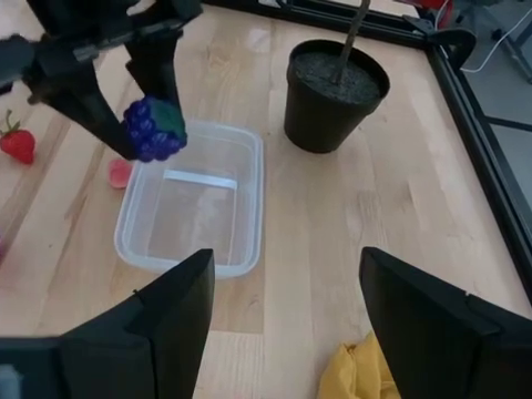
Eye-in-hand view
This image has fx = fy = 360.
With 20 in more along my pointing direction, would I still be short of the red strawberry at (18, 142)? No
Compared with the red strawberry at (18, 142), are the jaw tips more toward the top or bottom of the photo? Bottom
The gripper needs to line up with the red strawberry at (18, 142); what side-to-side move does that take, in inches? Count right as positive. -9.7
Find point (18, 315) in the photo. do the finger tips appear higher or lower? Higher
